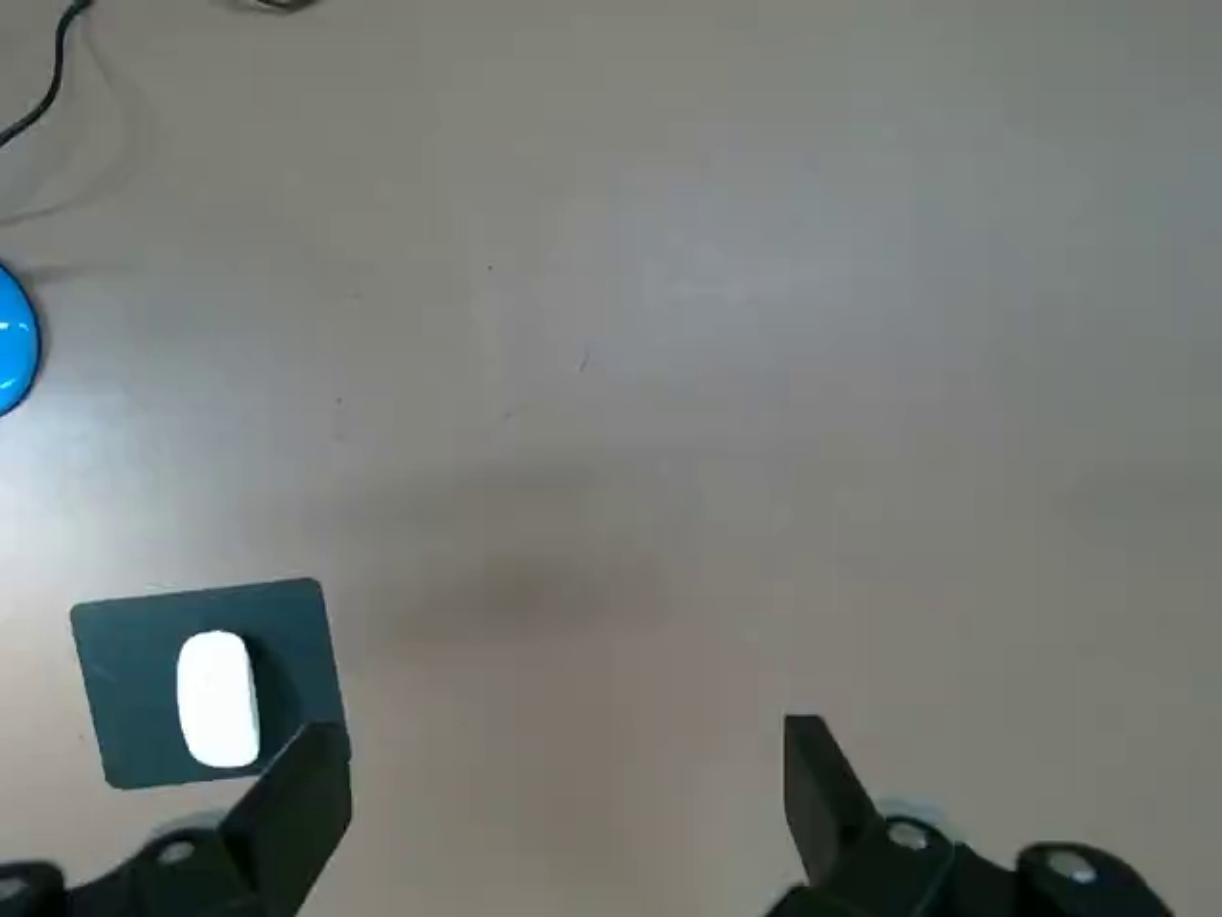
1. Would a 4.1 centimeters slot accommodate the mouse widthwise?
no
2. Compute the real length of the mouse. Measure in centimetres.
11.0 centimeters
